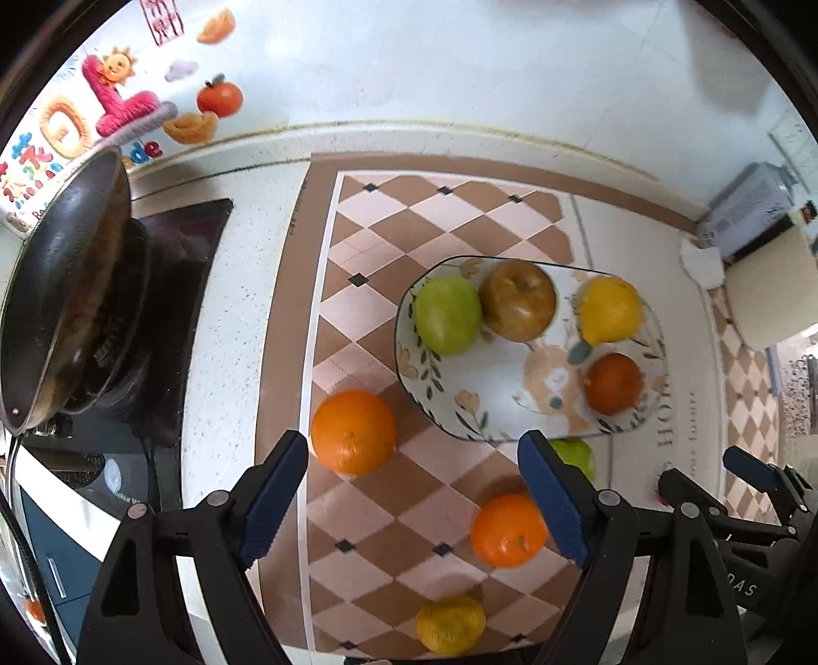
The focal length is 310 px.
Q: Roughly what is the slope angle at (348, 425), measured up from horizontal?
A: 10 deg.
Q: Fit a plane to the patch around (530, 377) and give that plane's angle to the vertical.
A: 89 deg.
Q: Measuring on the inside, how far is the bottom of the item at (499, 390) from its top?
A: 2.1 cm.
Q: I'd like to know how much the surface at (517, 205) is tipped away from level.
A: 0 deg.
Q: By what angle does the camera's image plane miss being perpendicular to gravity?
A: 17 deg.
